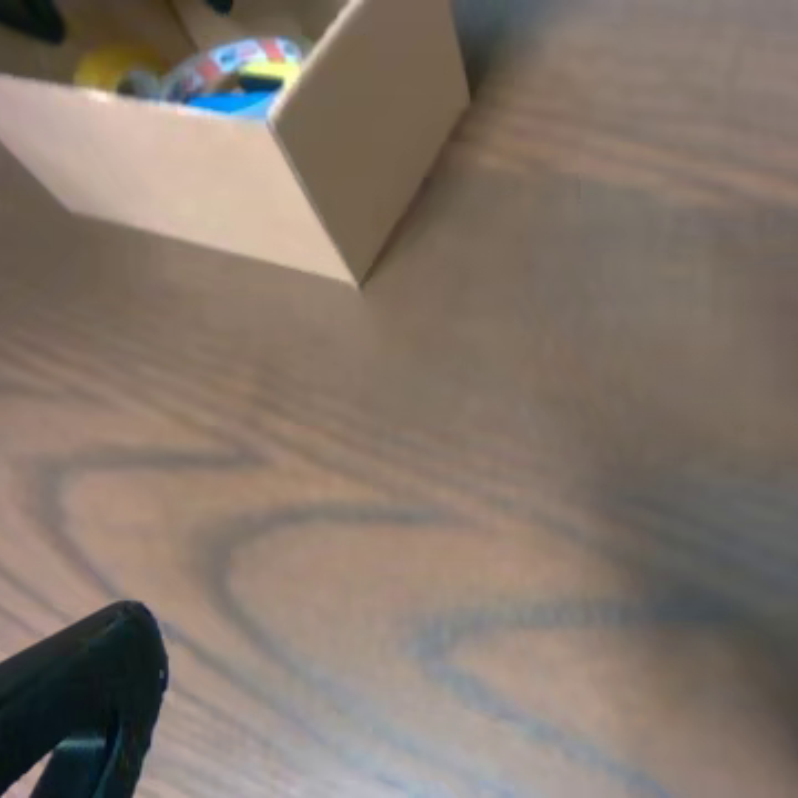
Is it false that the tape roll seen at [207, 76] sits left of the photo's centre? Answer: no
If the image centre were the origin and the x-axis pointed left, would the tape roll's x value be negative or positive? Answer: positive
